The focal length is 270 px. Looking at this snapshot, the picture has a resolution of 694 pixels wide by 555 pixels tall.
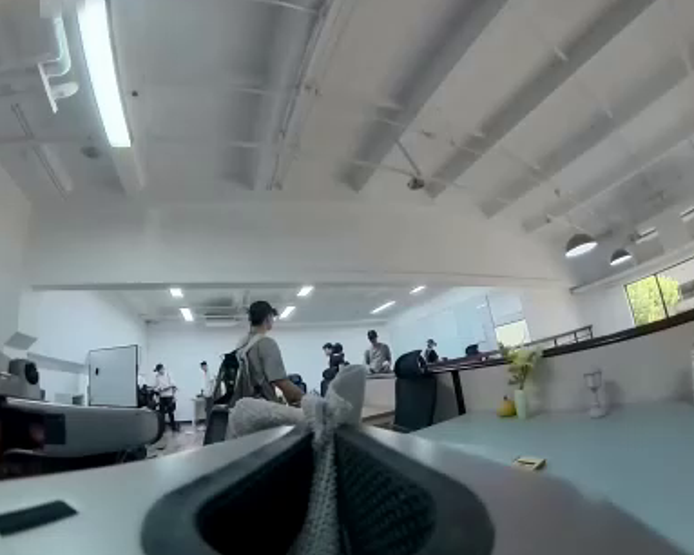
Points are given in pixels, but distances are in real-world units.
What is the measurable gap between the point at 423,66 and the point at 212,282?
307.1cm

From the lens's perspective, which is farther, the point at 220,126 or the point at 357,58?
the point at 220,126

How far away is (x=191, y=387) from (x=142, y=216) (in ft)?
12.324

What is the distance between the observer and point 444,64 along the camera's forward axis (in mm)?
2165

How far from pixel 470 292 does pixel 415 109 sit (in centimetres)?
372.7

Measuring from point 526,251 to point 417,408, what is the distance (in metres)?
5.137

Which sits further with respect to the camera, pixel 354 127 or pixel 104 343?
pixel 104 343

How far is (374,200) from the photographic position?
394.4 centimetres

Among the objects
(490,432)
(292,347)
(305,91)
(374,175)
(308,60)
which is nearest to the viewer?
(490,432)

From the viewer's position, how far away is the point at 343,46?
199.6 cm

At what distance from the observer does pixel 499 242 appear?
15.927 feet

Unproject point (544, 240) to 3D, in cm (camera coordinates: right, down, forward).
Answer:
(452.2, -86.8, 554.2)

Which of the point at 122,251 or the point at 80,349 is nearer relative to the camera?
the point at 122,251

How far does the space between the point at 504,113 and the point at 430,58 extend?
1476 millimetres

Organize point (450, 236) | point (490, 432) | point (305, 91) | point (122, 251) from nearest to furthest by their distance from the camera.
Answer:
point (490, 432)
point (305, 91)
point (122, 251)
point (450, 236)

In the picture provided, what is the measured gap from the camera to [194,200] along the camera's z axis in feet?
9.346

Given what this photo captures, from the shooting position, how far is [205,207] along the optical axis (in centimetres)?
287.3

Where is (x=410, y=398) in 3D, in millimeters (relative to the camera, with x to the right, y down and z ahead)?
(393, 733, 1569)

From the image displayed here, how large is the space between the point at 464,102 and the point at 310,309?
407.6cm

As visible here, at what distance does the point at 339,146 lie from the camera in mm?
3130

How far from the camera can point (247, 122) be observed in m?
2.423

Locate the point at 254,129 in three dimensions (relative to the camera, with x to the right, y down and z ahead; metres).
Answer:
(-0.932, -1.528, 2.528)

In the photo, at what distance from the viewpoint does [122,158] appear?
6.625 ft
